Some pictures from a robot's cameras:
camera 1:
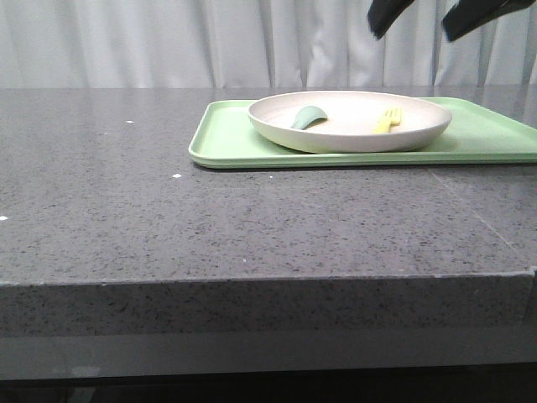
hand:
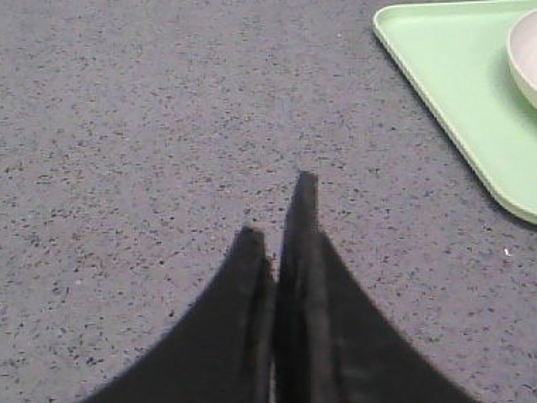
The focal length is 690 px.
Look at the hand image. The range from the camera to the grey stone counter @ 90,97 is 0.47 metres.
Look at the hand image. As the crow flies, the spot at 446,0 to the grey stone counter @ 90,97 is 0.34 metres.
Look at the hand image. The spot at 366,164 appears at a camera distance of 0.43 metres.
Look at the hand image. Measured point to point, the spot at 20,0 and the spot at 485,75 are 0.38 metres apart.
